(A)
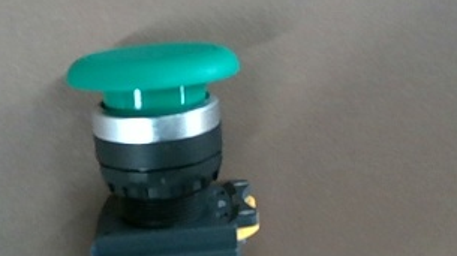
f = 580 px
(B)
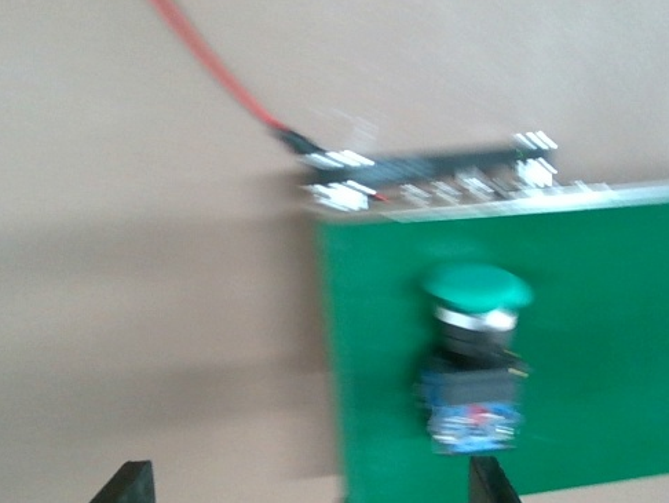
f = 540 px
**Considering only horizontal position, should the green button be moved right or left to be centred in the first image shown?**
right

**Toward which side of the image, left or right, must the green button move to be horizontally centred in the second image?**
left

